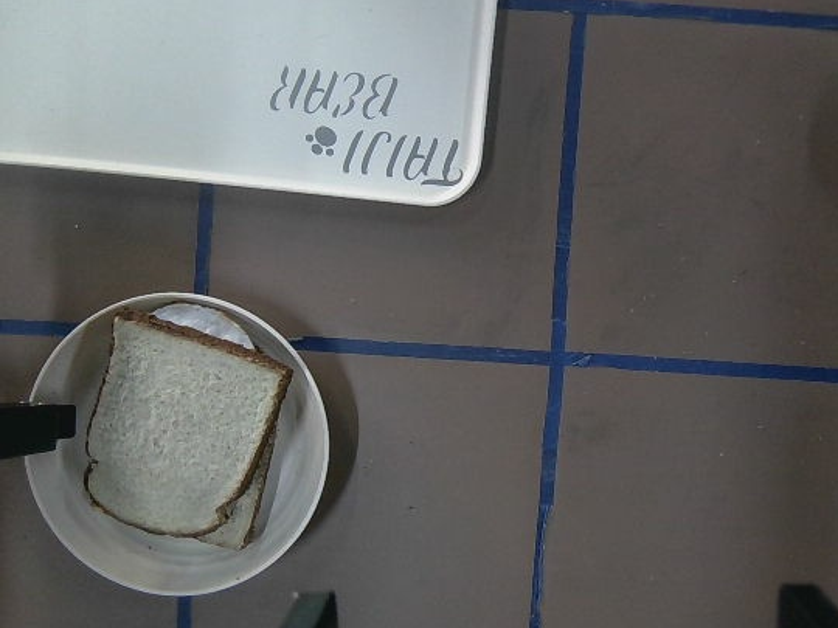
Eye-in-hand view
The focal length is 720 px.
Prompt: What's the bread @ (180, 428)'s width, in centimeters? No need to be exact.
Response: 11 cm

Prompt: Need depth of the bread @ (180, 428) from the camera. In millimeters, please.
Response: 454 mm

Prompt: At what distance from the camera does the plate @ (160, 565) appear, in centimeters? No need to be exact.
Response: 49 cm

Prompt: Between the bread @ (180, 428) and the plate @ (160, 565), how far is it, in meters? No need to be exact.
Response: 0.11 m

